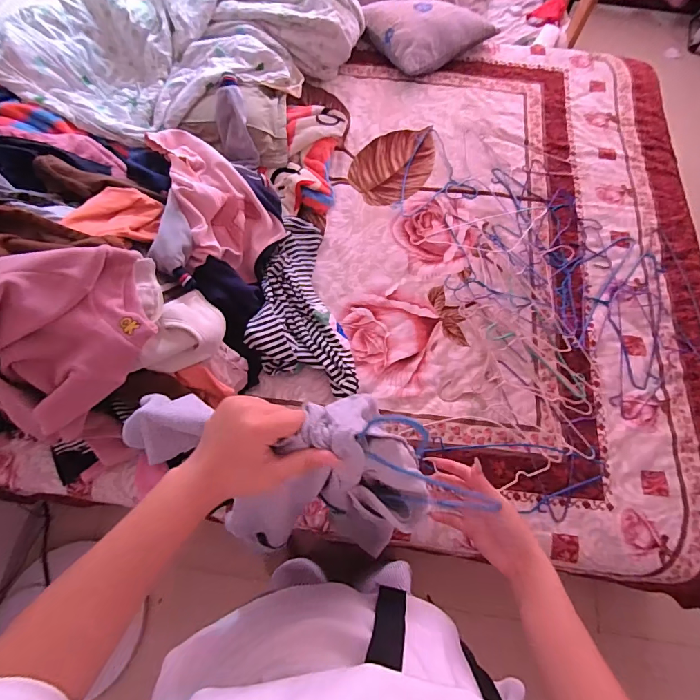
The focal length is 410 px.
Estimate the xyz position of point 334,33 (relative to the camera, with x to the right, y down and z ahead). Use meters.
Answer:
(-0.051, -1.052, 1.316)

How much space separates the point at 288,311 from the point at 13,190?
0.641m

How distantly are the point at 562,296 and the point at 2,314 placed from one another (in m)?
1.254

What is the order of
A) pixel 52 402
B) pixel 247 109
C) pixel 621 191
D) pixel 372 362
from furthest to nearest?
pixel 621 191 → pixel 247 109 → pixel 372 362 → pixel 52 402

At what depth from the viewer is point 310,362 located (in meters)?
1.005

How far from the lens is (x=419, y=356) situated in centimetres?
106.4

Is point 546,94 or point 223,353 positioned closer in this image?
point 223,353

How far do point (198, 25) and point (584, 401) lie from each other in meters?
1.572

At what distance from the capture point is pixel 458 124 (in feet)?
4.549

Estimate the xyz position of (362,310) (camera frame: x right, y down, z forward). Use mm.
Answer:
(33, -108, 1101)

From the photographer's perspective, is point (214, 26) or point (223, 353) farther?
point (214, 26)

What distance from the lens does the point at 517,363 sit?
1.060m

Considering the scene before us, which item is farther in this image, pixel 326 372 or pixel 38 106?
pixel 38 106

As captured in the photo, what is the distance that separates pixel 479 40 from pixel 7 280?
1677 mm

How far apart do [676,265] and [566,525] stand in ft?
2.794

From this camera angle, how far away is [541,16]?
5.573 feet

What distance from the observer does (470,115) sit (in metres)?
1.404

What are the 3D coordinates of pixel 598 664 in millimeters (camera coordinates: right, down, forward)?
(236, 299, 407)

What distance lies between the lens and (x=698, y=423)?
1036mm

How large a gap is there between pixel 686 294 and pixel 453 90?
3.344ft

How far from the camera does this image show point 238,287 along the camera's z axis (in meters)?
0.968

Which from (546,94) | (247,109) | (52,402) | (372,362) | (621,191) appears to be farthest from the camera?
(546,94)

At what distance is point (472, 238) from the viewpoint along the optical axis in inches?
47.51
